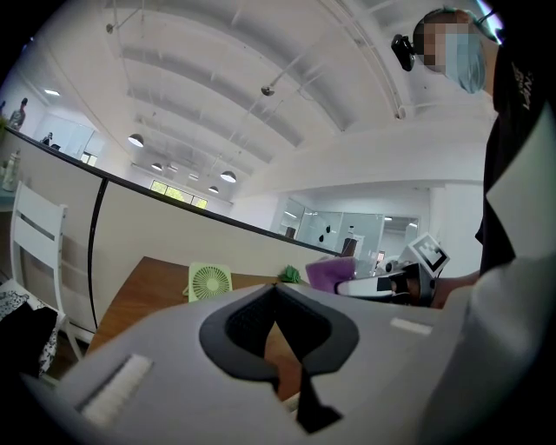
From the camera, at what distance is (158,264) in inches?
16.71

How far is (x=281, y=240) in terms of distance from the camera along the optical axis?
0.863 m

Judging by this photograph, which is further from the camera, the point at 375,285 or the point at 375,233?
the point at 375,233

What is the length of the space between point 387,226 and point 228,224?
4291 millimetres

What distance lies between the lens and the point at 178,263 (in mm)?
514

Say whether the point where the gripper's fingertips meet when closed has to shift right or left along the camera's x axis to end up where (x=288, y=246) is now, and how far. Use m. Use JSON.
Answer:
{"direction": "right", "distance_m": 0.090}

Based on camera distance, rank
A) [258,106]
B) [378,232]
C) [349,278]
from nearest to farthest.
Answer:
1. [349,278]
2. [258,106]
3. [378,232]

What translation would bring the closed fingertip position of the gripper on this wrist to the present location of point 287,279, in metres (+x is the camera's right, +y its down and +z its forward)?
(0.070, 0.332, 0.692)

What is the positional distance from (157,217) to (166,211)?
47mm

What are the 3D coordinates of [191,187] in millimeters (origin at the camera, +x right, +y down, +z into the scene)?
(-3852, -1517, 5372)

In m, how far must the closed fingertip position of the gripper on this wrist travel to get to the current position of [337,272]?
0.102

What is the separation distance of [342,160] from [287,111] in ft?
5.979

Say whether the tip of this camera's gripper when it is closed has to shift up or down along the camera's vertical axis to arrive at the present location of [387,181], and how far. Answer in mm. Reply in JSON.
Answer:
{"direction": "up", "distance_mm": 634}

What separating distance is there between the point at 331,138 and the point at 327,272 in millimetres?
3491

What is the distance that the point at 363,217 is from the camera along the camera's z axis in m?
3.492

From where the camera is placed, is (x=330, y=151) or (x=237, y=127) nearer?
(x=330, y=151)

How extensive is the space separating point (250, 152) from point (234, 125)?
108.2cm

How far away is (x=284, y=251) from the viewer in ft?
2.913

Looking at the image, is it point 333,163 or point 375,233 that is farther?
point 375,233

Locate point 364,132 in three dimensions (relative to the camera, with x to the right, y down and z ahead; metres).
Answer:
(1.787, -1.753, 2.029)

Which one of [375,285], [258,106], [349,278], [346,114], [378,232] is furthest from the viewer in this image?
[378,232]

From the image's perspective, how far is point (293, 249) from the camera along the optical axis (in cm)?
93.7

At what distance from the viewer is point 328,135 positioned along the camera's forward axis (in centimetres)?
288.7

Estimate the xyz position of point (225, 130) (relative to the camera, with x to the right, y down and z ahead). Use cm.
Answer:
(-163.5, -295.4, 368.8)

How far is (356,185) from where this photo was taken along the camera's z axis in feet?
6.823

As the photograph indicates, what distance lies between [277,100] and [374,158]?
2.440 metres

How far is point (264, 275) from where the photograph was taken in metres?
0.800
